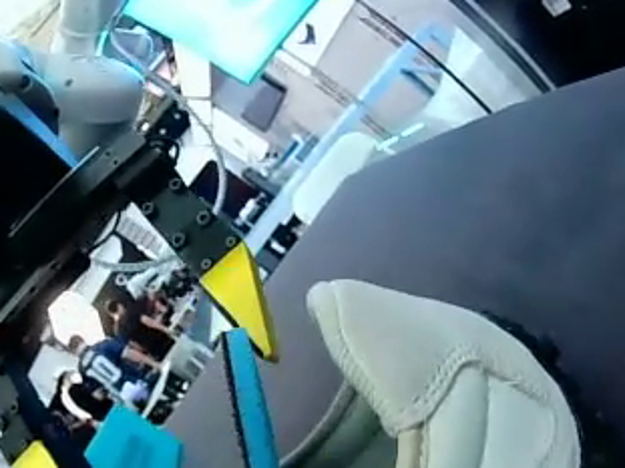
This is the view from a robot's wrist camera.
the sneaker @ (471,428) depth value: 8 cm
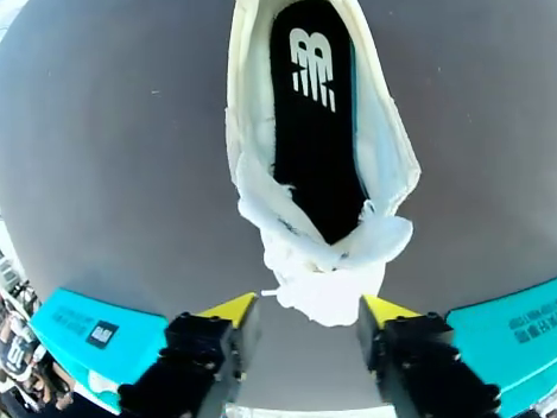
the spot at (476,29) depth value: 13 cm
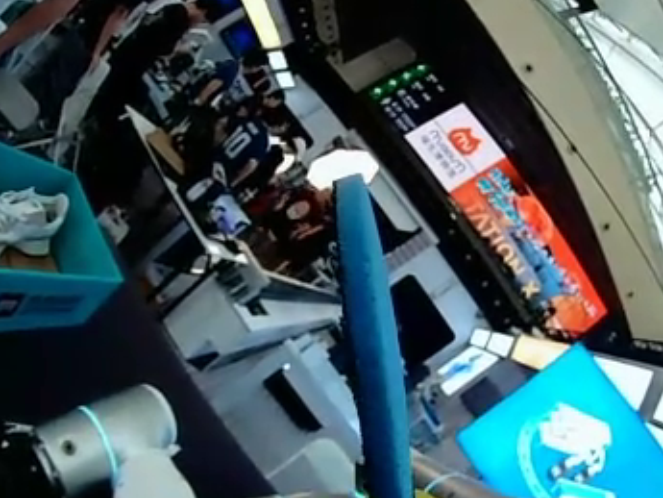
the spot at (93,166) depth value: 266 cm
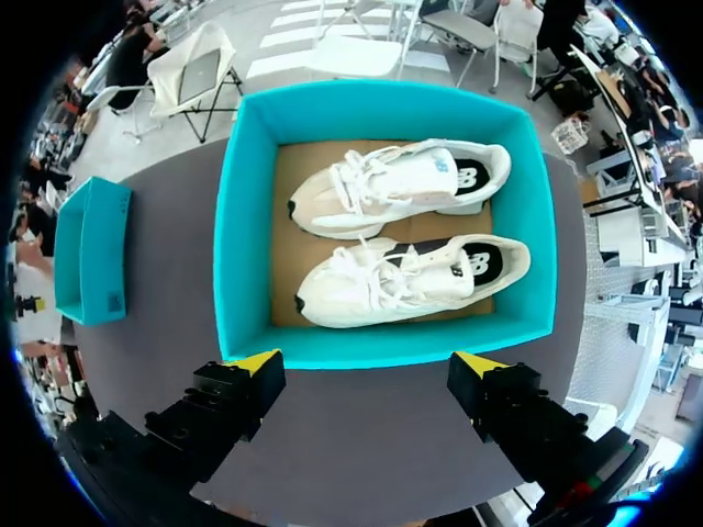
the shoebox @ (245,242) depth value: 24 cm
